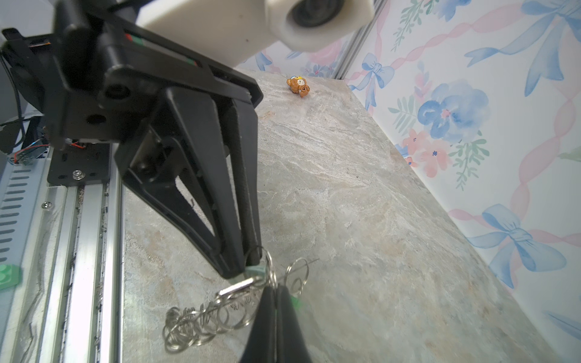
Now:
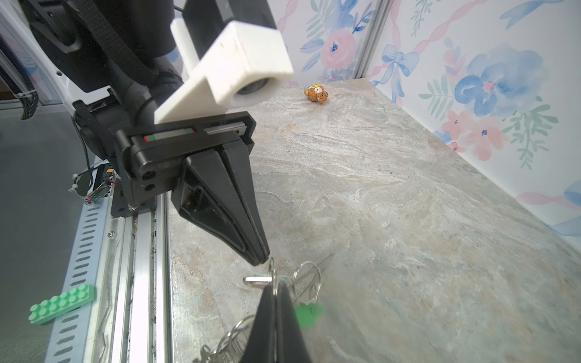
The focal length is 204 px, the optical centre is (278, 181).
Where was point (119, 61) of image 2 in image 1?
moved
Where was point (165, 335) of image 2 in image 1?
[113, 325]
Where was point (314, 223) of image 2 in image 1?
[284, 216]
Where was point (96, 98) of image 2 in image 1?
[38, 32]
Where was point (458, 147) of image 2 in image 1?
[412, 162]
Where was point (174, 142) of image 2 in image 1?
moved
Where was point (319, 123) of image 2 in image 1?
[297, 117]
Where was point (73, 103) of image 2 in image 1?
[4, 31]
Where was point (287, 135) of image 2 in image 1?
[265, 123]
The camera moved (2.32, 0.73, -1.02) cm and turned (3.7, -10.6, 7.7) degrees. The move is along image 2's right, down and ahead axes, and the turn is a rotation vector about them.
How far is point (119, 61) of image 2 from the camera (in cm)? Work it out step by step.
In image 1: it moved, so can't triangulate
Depth by eye ≈ 14.3 cm
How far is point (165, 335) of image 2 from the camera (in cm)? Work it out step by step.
In image 1: (113, 325)
Lens distortion: small, but non-square pixels can throw off triangulation
Depth by eye ≈ 26.4 cm
